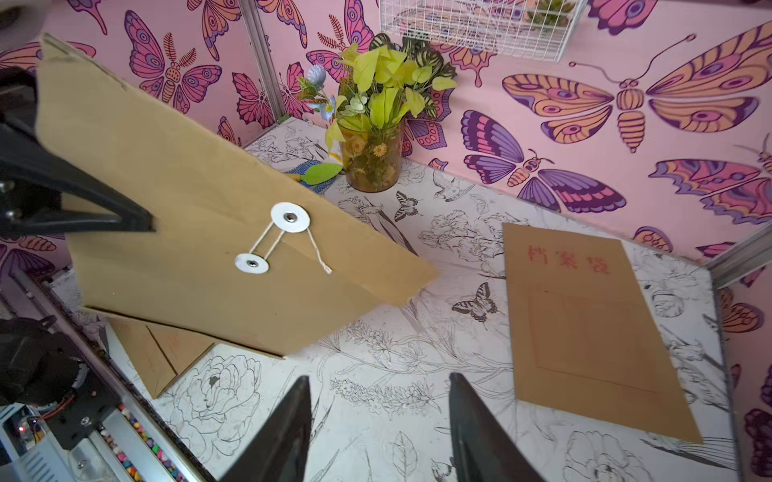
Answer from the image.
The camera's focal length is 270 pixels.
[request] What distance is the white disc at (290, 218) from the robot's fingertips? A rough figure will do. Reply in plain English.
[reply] The white disc at (290, 218) lies roughly 12 cm from the fingertips.
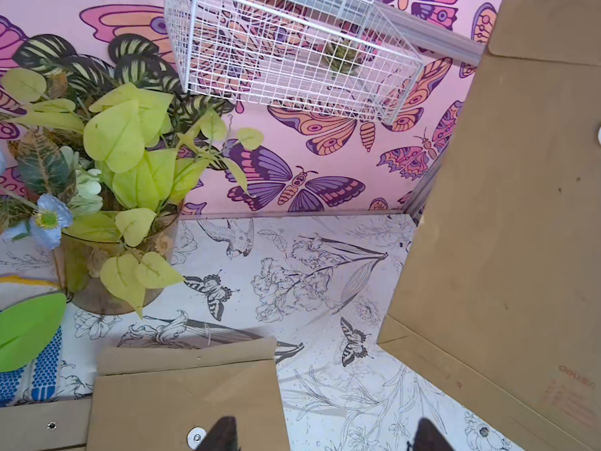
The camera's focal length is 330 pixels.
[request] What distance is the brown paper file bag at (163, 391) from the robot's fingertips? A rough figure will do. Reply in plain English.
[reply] The brown paper file bag at (163, 391) lies roughly 42 cm from the fingertips.
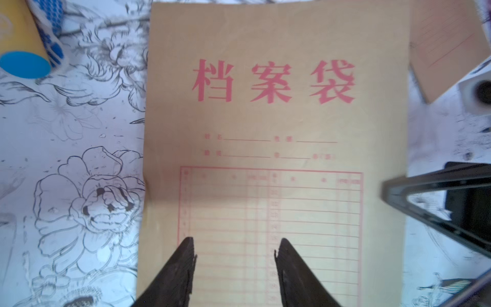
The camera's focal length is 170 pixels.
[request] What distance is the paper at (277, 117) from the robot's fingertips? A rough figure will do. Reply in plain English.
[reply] The paper at (277, 117) lies roughly 11 cm from the fingertips.
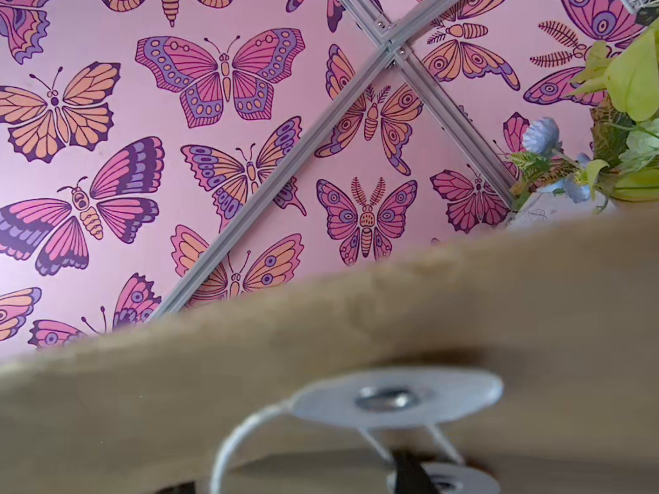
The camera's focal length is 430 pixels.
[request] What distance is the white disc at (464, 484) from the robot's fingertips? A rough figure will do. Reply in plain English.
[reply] The white disc at (464, 484) lies roughly 4 cm from the fingertips.
